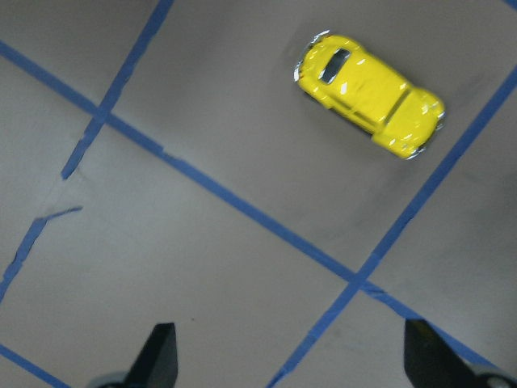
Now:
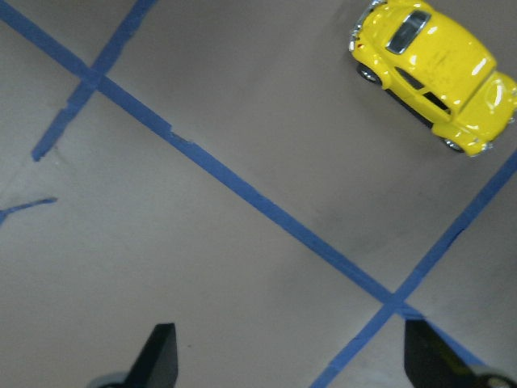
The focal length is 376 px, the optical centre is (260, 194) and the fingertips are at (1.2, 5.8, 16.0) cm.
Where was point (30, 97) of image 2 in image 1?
[56, 132]
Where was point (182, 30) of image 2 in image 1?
[165, 73]
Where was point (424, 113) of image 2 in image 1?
[362, 127]
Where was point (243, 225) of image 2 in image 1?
[227, 222]
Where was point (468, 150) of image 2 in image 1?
[402, 155]
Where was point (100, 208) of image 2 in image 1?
[115, 213]
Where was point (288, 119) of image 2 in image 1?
[254, 136]
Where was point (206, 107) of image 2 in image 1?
[189, 131]
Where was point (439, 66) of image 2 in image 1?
[360, 92]
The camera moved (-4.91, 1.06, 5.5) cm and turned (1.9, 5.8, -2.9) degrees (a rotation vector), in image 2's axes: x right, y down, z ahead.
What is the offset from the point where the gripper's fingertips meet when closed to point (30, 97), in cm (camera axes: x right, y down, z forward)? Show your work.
Match in image 1: (56, 132)
Lens distortion: small
Corrected for the turn = (56, 132) rotated by (-1.9, -5.8, 2.9) degrees = (8, 129)
Disparity in y = 129 − 97 = 32 px
Pixels from centre = 129 − 194 = -65 px
Depth = (focal length × move down − pixels from centre × move ahead) ÷ disparity = (376 × 1.06 − (-65) × 5.5) ÷ 32 = (398.56 − (-357.5)) ÷ 32 = 756.06 ÷ 32 = 23.6 cm
Right of the camera = (x − centre x) × depth ÷ focal length = (30 − 260) × 23.6 ÷ 376 = -14.4 cm
Down from the camera = (y − centre y) × depth ÷ focal length = (97 − 194) × 23.6 ÷ 376 = -6.1 cm
Offset = (right, down, depth) − fingertips = (-14.4, -6.1, 23.6) − (1.2, 5.8, 16.0) = (-15.6, -11.9, 7.6) cm
Would the fingertips close on that exact spot? no
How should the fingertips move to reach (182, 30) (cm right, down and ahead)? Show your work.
Match in image 1: (165, 73)
Lens distortion: small
Corrected for the turn = (165, 73) rotated by (-1.9, -5.8, 2.9) degrees = (131, 77)
Disparity in x = 131 − 182 = -51 px
Pixels from centre = 131 − 260 = -129 px
Depth = (focal length × move right − pixels from centre × move ahead) ÷ disparity = (376 × (-4.91) − (-129) × 5.5) ÷ (-51) = (-1846.16 − (-709.5)) ÷ (-51) = -1136.66 ÷ (-51) = 22.3 cm
Right of the camera = (x − centre x) × depth ÷ focal length = (182 − 260) × 22.3 ÷ 376 = -4.6 cm
Down from the camera = (y − centre y) × depth ÷ focal length = (30 − 194) × 22.3 ÷ 376 = -9.7 cm
Offset = (right, down, depth) − fingertips = (-4.6, -9.7, 22.3) − (1.2, 5.8, 16.0) = (-5.8, -15.5, 6.3) cm
Would the fingertips close on that exact spot? no
